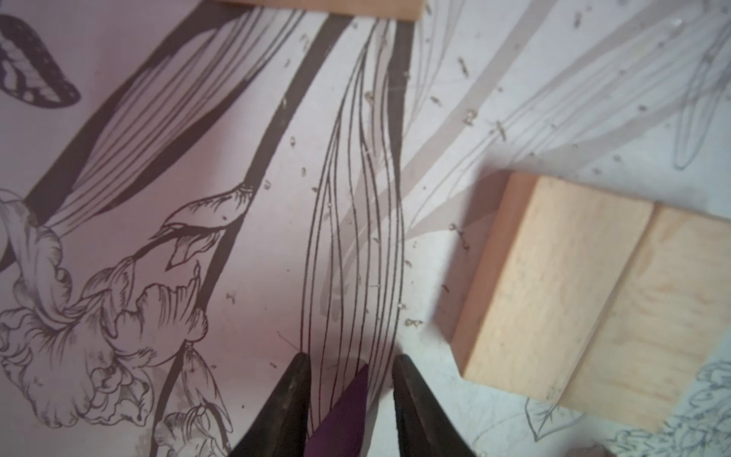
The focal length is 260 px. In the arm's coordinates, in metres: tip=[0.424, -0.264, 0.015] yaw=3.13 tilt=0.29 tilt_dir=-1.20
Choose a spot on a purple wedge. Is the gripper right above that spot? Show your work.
Purple wedge: at (344, 411)
Going straight down, the gripper lands at: (354, 363)
Error right in the image ≈ -0.003 m
Error up in the image ≈ -0.012 m
Image right, in the arm's axes = (cos(yaw), sin(yaw)) = (cos(3.13), sin(3.13)) = (-1.000, 0.012)
Image up, in the arm's axes = (-sin(yaw), cos(yaw)) = (-0.012, -1.000)
Move = error right × image right + error up × image up = -0.003 × (-1.000, 0.012) + (-0.012) × (-0.012, -1.000) = (0.003, 0.012) m
Goal = tip + move = (0.424, -0.264) + (0.003, 0.012) = (0.427, -0.252) m
Distance to move = √(0.003² + 0.012²) = 0.012 m
Lined up (within 0.02 m)? 0.012 < 0.02, so yes
